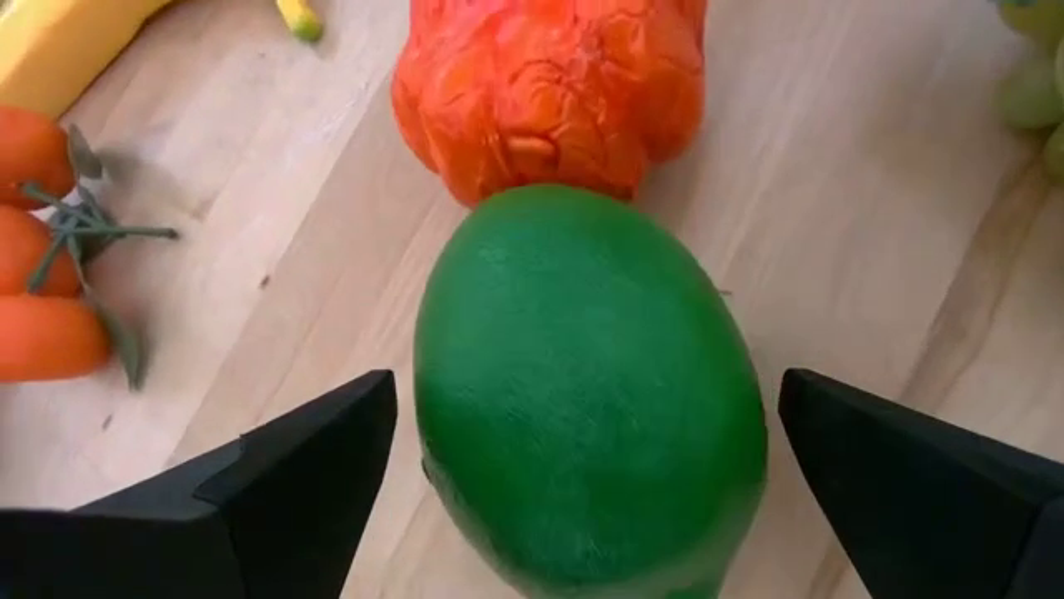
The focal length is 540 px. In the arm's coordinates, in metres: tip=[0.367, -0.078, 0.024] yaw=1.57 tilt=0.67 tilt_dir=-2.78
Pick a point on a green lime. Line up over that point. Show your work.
Green lime: pixel (586, 396)
Going straight down, the gripper lands at: (585, 398)
Gap right in the image ~ 0.004 m
Gap up in the image ~ -0.002 m
Image right, in the arm's axes = (cos(yaw), sin(yaw)) = (cos(1.57), sin(1.57)) = (0.001, 1.000)
Image up, in the arm's axes = (-sin(yaw), cos(yaw)) = (-1.000, 0.001)
Move = gap right * image right + gap up * image up = 0.004 * (0.001, 1.000) + (-0.002) * (-1.000, 0.001) = (0.002, 0.004) m
Goal = tip + move = (0.367, -0.078) + (0.002, 0.004) = (0.369, -0.074) m
Distance to move = sqrt(0.002**2 + 0.004**2) = 0.004 m
Lined up already (within 0.02 m)? 0.004 < 0.02, so yes
